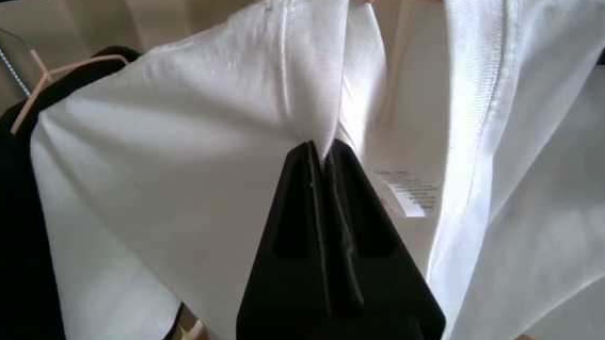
Depth of the point at column 125, row 41 from the viewer? In cm, please. -> 54.0 centimeters
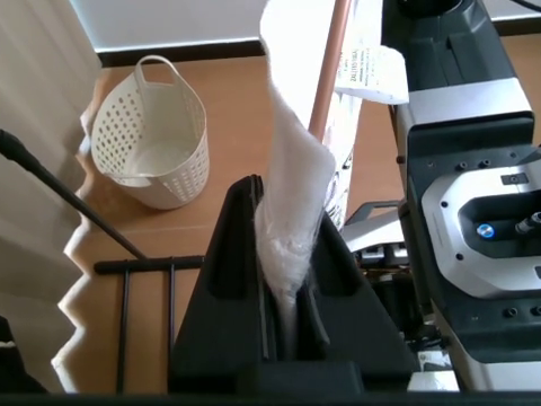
Depth of the point at column 152, row 183 from the viewer? In cm, please. -> 107.1 centimeters
